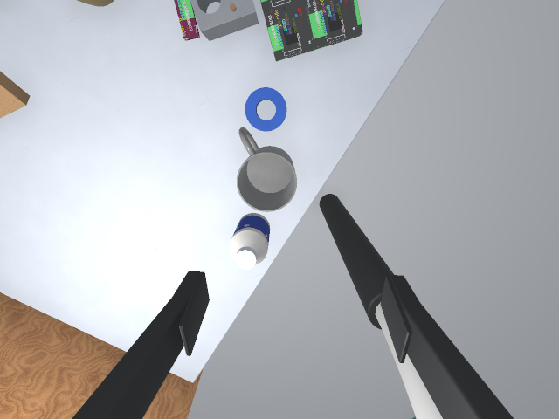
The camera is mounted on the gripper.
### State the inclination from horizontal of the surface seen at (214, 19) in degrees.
0

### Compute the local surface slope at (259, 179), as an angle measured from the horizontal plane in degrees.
0

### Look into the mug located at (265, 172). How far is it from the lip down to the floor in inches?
4

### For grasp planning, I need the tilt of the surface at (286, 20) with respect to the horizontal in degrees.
0

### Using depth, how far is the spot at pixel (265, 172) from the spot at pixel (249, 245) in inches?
6

